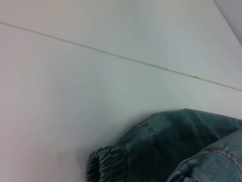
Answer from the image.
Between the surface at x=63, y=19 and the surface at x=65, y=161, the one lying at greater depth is the surface at x=63, y=19.
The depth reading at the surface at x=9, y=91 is 0.272m.
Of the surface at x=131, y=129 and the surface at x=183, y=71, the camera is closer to the surface at x=131, y=129.
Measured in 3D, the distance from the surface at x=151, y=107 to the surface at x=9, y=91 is 0.233m.
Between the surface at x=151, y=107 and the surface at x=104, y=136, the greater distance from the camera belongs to the surface at x=151, y=107.
